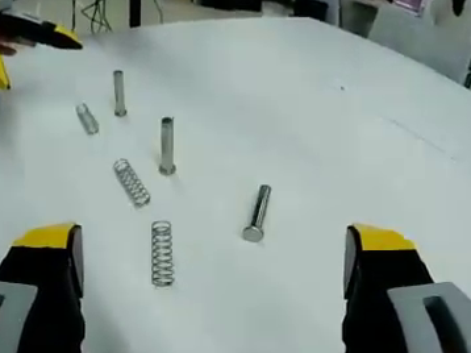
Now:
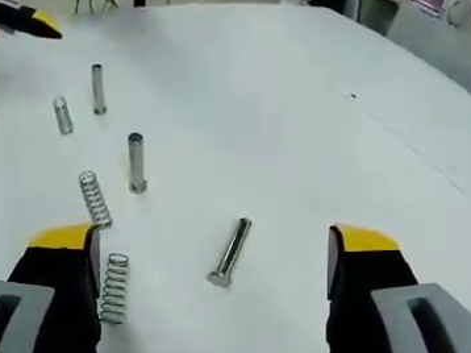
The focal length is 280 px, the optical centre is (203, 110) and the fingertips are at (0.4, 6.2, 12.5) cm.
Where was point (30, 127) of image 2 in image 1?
[57, 130]
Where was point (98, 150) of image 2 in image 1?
[124, 146]
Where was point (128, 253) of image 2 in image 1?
[169, 221]
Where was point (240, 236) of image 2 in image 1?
[264, 199]
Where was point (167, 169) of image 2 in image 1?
[190, 154]
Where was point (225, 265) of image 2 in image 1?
[255, 221]
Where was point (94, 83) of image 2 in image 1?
[115, 88]
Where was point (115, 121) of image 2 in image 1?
[136, 121]
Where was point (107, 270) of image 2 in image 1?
[151, 239]
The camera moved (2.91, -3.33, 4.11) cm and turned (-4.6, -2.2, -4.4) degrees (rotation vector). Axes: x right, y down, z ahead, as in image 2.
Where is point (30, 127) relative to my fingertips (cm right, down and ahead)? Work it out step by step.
In image 1: (57, 130)
Lens distortion: too large to triangulate
Estimated depth: about 27.5 cm
Right of the camera: about -19.7 cm
Down from the camera: about 1.9 cm
From the fingertips = (right, down, depth) - fingertips = (-19.7, 1.9, 27.5) - (0.4, 6.2, 12.5) = (-20.1, -4.3, 15.0) cm
Between the fingers? no
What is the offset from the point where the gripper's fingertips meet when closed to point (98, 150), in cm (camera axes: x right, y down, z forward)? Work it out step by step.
In image 1: (124, 146)
Lens distortion: too large to triangulate
Estimated depth: about 26.5 cm
Right of the camera: about -10.6 cm
Down from the camera: about 4.0 cm
From the fingertips = (right, down, depth) - fingertips = (-10.6, 4.0, 26.5) - (0.4, 6.2, 12.5) = (-11.0, -2.2, 14.0) cm
Between the fingers? no
